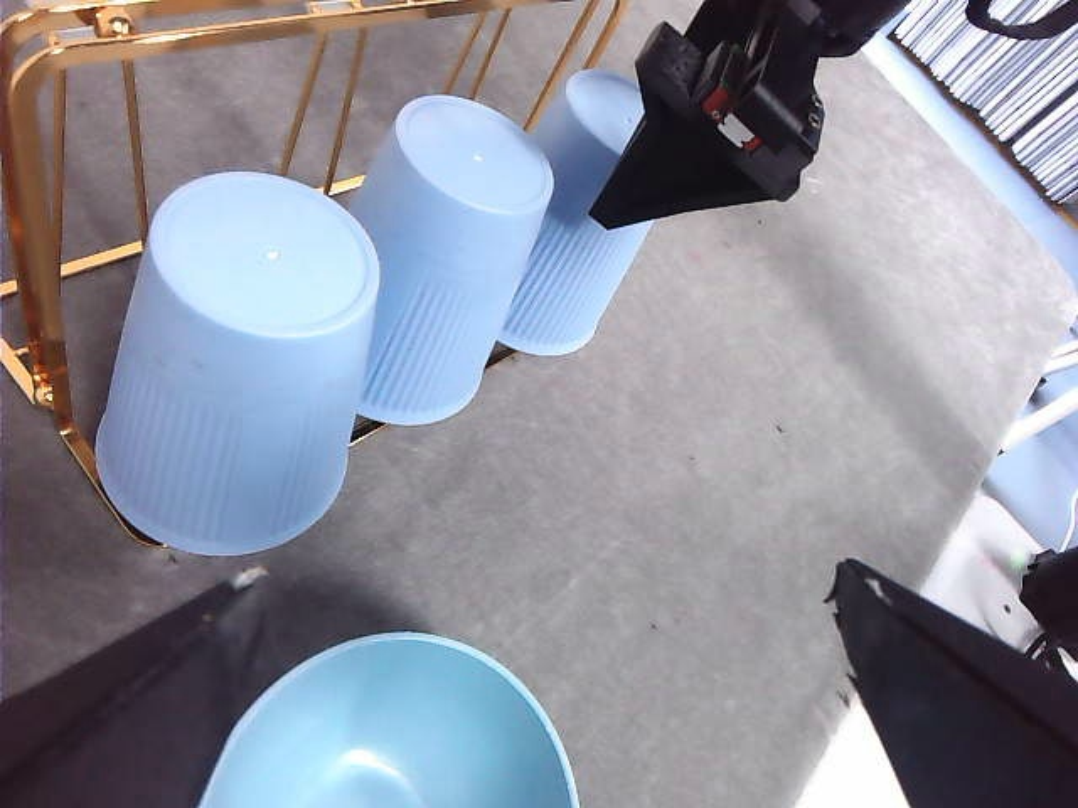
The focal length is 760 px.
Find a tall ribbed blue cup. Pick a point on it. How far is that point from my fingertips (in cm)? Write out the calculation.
Where the fingertips would meet: at (557, 588), depth ≈ 12.3 cm
Tall ribbed blue cup: at (578, 265), depth ≈ 33.0 cm
Forward = object depth - fingertip depth = 33.0 - 12.3 = 20.7 cm
Right of the fingertips ≈ 1.1 cm
Down from the fingertips ≈ -9.0 cm
Distance = √(forward² + right² + down²) = √(20.7² + 1.1² + (-9.0)²) = 22.6 cm
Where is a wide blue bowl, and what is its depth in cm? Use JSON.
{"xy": [388, 719], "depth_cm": 27.9}
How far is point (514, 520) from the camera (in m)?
0.366
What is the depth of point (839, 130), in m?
0.723
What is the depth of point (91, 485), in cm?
29.3
